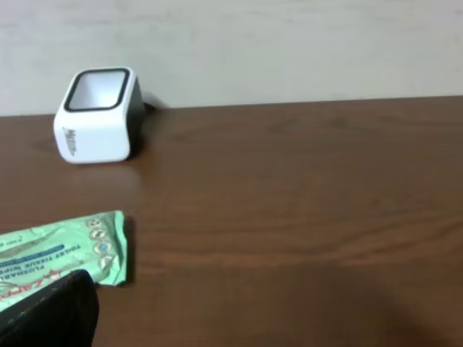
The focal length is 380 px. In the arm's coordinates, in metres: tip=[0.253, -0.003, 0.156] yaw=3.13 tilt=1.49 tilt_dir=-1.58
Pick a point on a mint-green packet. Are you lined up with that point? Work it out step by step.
Mint-green packet: pixel (9, 263)
Spot straight below the gripper: below the picture
Gap right in the picture ≈ -0.211 m
Gap up in the picture ≈ 0.146 m
Picture right, in the arm's axes = (cos(yaw), sin(yaw)) = (cos(3.13), sin(3.13)) = (-1.000, 0.012)
Picture up, in the arm's axes = (-sin(yaw), cos(yaw)) = (-0.012, -1.000)
Move = gap right * picture right + gap up * picture up = -0.211 * (-1.000, 0.012) + 0.146 * (-0.012, -1.000) = (0.209, -0.149) m
New position = tip + move = (0.253, -0.003) + (0.209, -0.149) = (0.462, -0.152) m
Distance to move = sqrt(0.209^2 + (-0.149)^2) = 0.257 m
Lined up (within 0.02 m)? 0.257 >= 0.02, so no
